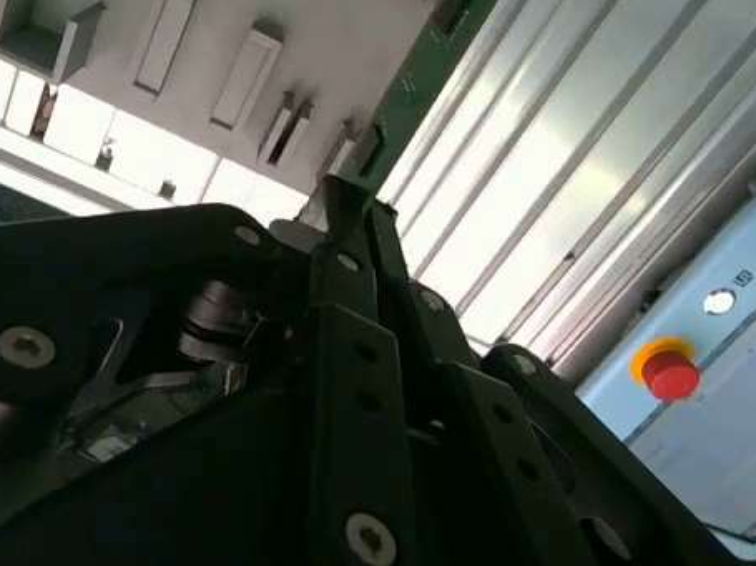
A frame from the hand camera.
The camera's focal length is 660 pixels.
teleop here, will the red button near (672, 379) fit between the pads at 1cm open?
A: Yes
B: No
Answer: B
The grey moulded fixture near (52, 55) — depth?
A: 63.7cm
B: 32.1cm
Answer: B
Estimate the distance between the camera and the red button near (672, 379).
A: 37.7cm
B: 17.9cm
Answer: A
